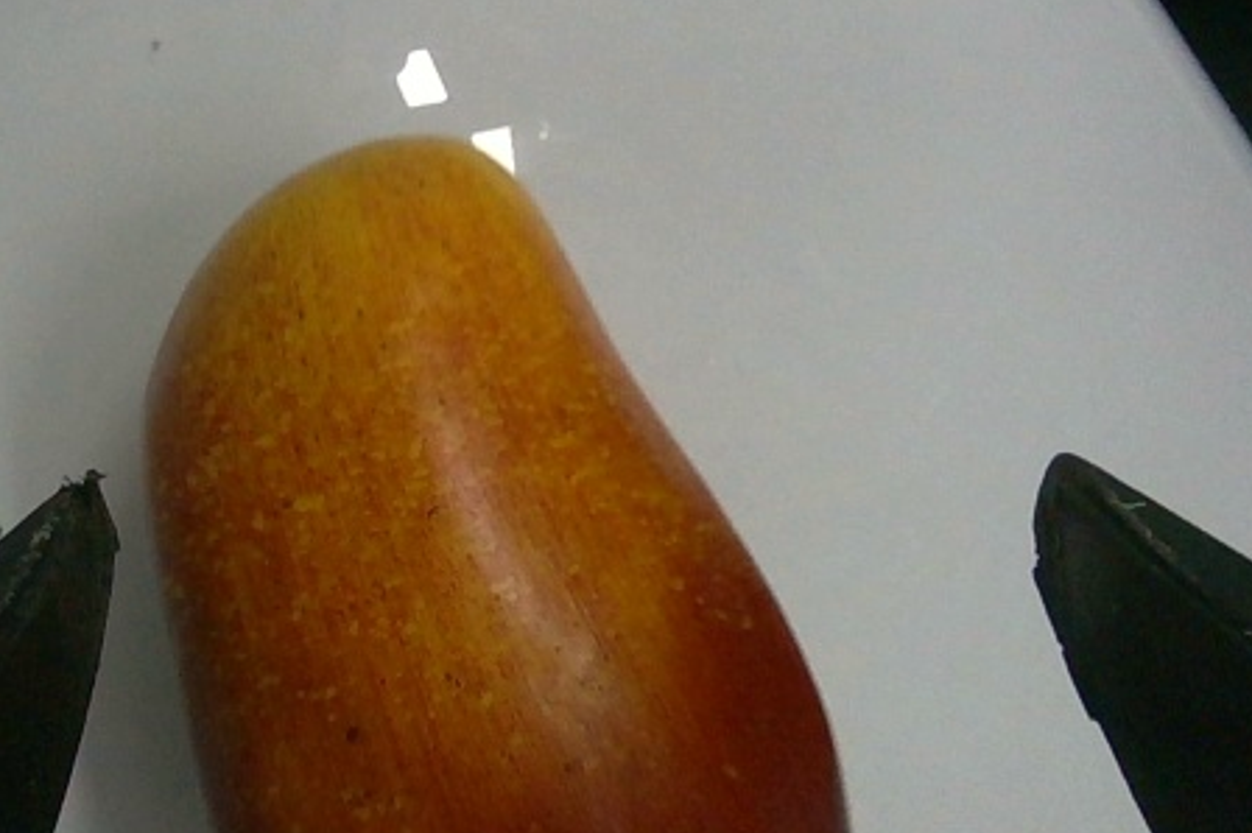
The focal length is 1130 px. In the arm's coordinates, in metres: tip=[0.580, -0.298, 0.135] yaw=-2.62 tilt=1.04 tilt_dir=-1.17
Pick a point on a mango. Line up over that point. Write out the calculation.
Mango: pixel (493, 672)
Going straight down, the gripper lands at: (562, 533)
Error right in the image ≈ -0.007 m
Error up in the image ≈ -0.012 m
Image right, in the arm's axes = (cos(yaw), sin(yaw)) = (cos(-2.62), sin(-2.62)) = (-0.867, -0.498)
Image up, in the arm's axes = (-sin(yaw), cos(yaw)) = (0.498, -0.867)
Move = error right · image right + error up · image up = -0.007 · (-0.867, -0.498) + (-0.012) · (0.498, -0.867) = (0.000, 0.014) m
New position = tip + move = (0.580, -0.298) + (0.000, 0.014) = (0.580, -0.284) m
Distance to move = √(0.000² + 0.014²) = 0.014 m
Lined up before the move (within 0.02 m)? 0.014 < 0.02, so yes
